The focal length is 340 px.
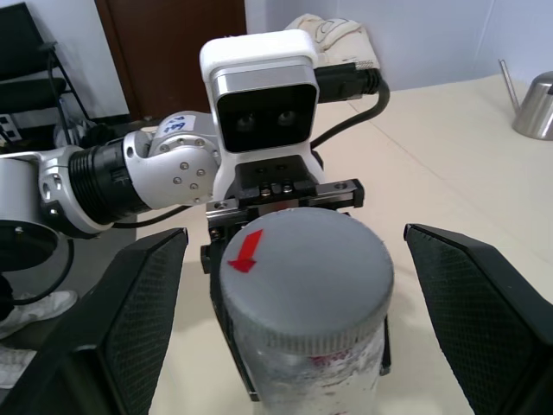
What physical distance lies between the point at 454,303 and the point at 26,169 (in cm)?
26.3

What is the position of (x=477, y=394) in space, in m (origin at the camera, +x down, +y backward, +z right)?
(0.039, -0.070, 0.042)

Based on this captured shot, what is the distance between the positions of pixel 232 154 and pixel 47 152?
0.514ft

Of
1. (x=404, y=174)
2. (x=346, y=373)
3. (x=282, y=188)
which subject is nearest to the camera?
(x=346, y=373)

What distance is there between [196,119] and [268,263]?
173 mm

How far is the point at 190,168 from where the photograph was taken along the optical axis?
0.743ft

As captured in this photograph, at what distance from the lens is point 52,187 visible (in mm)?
226

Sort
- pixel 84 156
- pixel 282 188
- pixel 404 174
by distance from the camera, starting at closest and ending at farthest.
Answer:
pixel 282 188 → pixel 84 156 → pixel 404 174

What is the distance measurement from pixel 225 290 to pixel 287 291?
0.64 inches

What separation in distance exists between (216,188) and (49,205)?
12.4 cm

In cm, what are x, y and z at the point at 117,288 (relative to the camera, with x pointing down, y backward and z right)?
(1.6, -6.6, -3.0)

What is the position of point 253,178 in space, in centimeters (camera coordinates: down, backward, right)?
(-1.3, -15.7, -0.8)

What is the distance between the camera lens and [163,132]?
23.1 centimetres

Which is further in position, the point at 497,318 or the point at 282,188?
the point at 282,188

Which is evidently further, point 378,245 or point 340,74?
point 340,74

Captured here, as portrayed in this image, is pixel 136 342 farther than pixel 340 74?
No

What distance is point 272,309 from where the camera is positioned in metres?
0.081

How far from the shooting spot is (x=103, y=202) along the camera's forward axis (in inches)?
9.26

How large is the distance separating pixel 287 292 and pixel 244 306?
0.036 feet

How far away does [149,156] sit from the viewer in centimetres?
22.7

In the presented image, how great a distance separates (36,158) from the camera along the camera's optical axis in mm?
236

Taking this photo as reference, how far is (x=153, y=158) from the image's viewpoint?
22.4 centimetres

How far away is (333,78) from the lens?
0.533 ft
